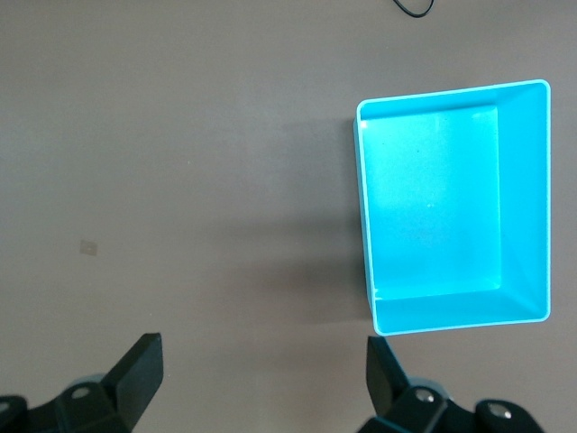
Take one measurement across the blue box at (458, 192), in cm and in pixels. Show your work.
Real size ≈ 31.6 cm
Endpoints: (450, 91), (469, 326)
Size in the image = sqrt((469 - 450)^2 + (326 - 91)^2) = 236 px
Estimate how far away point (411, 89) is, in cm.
53.3
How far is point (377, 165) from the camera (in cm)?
54.9
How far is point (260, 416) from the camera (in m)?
0.61
